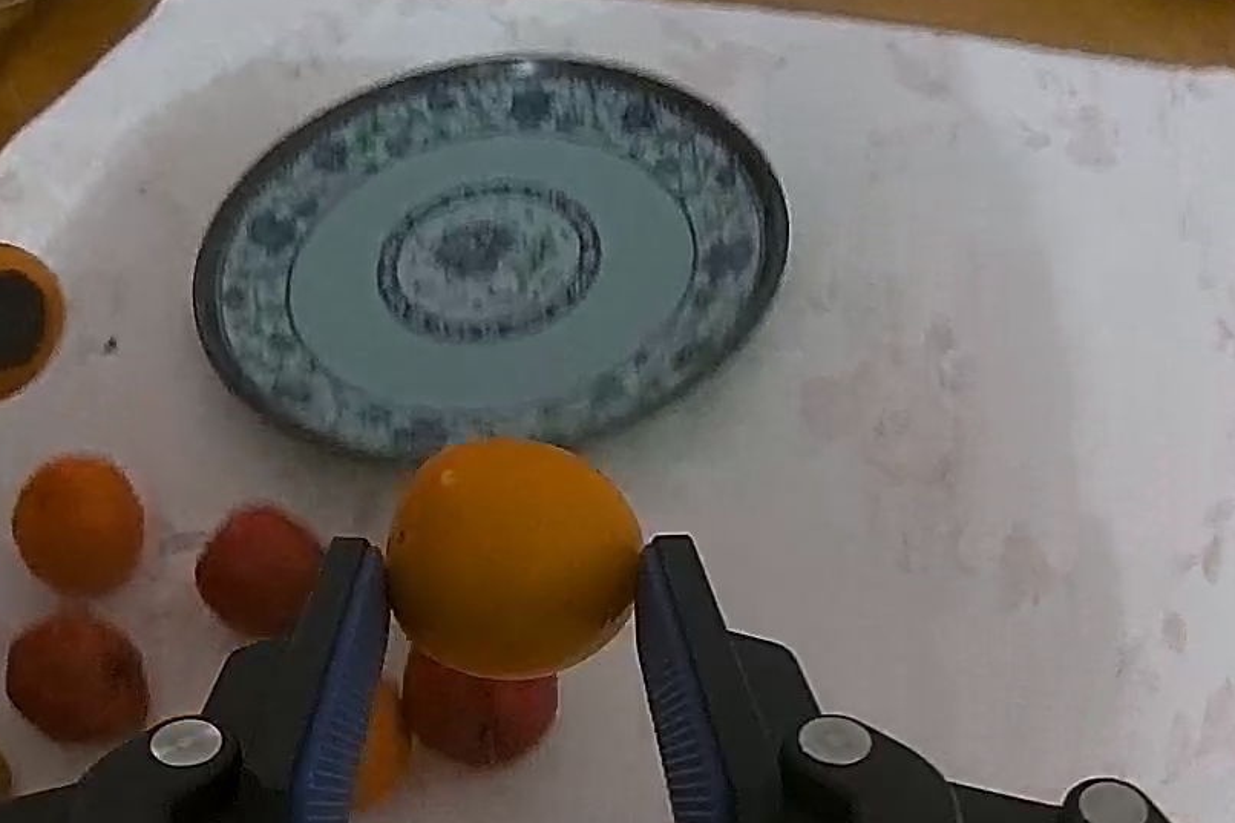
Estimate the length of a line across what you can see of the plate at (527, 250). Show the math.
Actual size ≈ 17.5 cm
Opposite edges: (195, 286), (786, 226)
Size in pixels = √((786 - 195)² + (286 - 226)²) = 594 px
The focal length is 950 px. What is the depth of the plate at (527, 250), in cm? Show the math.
Depth = focal length · actual size / size in pixels = 950 · 17.5 / 594 = 28.0 cm
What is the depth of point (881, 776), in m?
0.071
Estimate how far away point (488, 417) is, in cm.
24.2
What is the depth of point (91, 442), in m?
0.259
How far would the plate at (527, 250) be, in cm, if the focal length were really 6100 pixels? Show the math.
Depth = focal length · actual size / size in pixels = 6100 · 17.5 / 594 = 179.7 cm
